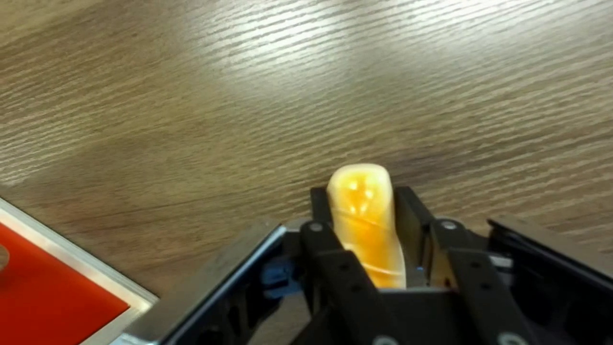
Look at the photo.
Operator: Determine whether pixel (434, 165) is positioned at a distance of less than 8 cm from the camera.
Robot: No
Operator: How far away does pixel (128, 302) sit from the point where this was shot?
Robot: 20.0 cm
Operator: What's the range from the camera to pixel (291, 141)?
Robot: 18.5 cm
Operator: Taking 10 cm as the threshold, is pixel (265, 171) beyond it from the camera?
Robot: Yes
